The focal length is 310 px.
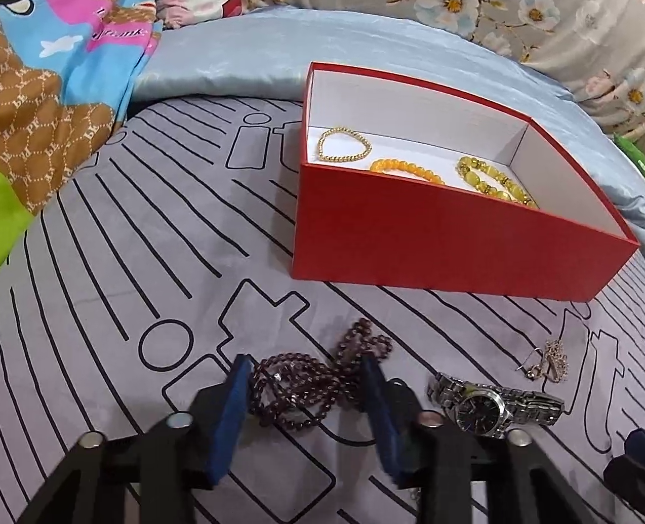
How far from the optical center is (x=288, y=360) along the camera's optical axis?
0.398 feet

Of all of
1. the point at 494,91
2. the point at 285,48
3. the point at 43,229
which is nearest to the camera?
the point at 43,229

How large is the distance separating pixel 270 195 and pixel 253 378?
0.392ft

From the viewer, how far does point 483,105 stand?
0.242m

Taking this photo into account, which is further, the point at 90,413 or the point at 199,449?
the point at 90,413

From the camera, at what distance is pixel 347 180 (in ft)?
0.358

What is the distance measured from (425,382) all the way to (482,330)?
0.153 ft

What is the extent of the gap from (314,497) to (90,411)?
0.325ft

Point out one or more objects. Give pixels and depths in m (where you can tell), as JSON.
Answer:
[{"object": "dark purple bead necklace", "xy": [303, 387]}, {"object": "gold bracelet", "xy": [344, 144]}, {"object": "red box", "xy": [430, 250], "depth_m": 0.136}, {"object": "steel watch", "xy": [485, 404], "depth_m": 0.108}, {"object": "earring", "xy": [551, 359], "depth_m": 0.138}]

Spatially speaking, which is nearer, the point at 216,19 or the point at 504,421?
the point at 504,421

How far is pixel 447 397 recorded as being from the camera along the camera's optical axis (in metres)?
0.117

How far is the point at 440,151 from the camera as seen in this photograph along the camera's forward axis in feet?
0.895

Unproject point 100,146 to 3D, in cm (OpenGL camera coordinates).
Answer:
(-22.7, 12.5, -24.8)

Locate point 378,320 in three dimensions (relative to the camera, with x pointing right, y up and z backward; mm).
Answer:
(27, -27, -144)

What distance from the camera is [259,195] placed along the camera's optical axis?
0.195 meters

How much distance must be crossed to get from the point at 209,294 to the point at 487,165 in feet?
0.873

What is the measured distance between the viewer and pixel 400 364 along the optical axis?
131 millimetres

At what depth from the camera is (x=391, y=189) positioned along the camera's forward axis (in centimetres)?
11.1
